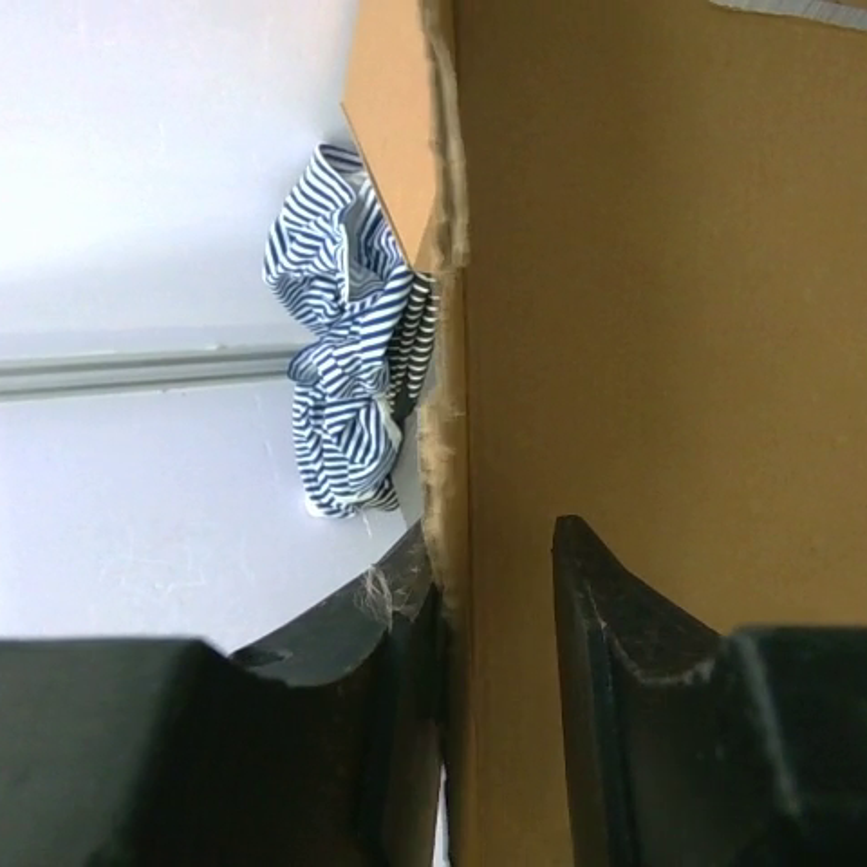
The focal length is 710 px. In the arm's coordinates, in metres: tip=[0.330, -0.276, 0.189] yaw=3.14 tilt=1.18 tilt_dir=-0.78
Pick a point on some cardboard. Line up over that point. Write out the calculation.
Cardboard: pixel (766, 311)
Spot straight below the gripper: (792, 471)
Error right in the image ≈ -0.007 m
Error up in the image ≈ 0.044 m
Image right, in the arm's axes = (cos(yaw), sin(yaw)) = (cos(3.14), sin(3.14)) = (-1.000, 0.002)
Image up, in the arm's axes = (-sin(yaw), cos(yaw)) = (-0.002, -1.000)
Move = error right × image right + error up × image up = -0.007 × (-1.000, 0.002) + 0.044 × (-0.002, -1.000) = (0.007, -0.044) m
Goal = tip + move = (0.330, -0.276) + (0.007, -0.044) = (0.337, -0.320) m
Length of the move = √(0.007² + (-0.044)²) = 0.045 m
Lined up already (within 0.02 m)? 0.045 ≥ 0.02, so no
